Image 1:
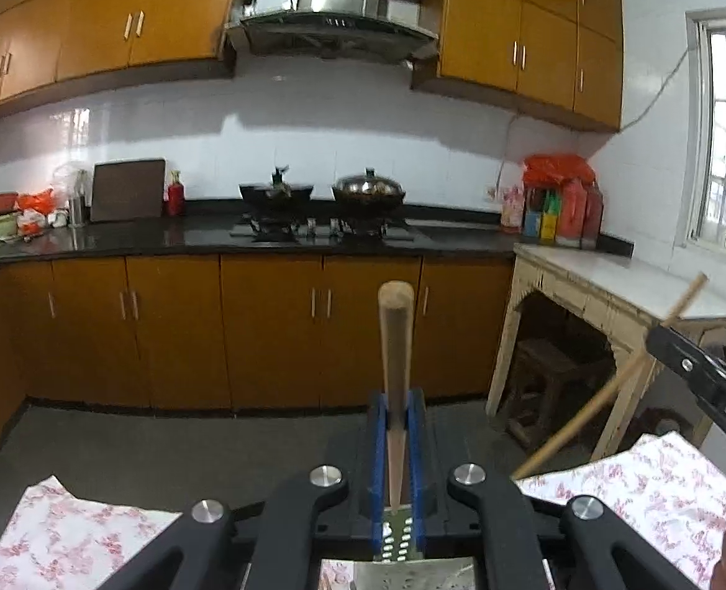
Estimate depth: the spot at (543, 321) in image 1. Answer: Roughly 5.2ft.
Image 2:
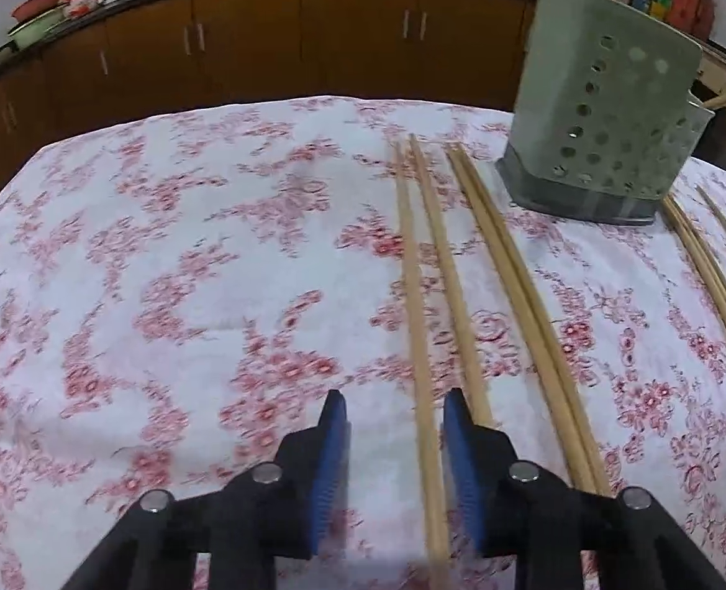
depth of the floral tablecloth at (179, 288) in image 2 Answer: Roughly 0.6ft.
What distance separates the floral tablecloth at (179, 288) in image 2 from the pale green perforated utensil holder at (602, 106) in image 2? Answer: Roughly 0.8ft.
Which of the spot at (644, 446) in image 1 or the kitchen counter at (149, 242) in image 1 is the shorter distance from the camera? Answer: The spot at (644, 446) in image 1.
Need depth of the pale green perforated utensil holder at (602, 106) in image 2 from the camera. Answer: Roughly 0.5ft.
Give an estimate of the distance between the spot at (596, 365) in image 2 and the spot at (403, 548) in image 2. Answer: Roughly 0.4ft.
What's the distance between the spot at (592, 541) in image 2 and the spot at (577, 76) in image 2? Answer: Roughly 0.7ft.
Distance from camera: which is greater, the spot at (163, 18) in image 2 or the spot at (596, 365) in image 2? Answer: The spot at (163, 18) in image 2.
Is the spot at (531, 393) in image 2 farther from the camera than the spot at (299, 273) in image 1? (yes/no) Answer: No.
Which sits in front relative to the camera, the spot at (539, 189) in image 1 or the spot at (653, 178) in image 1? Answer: The spot at (653, 178) in image 1.
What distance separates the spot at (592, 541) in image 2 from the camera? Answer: Roughly 0.2ft.
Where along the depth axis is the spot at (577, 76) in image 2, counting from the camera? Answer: Roughly 0.5ft.
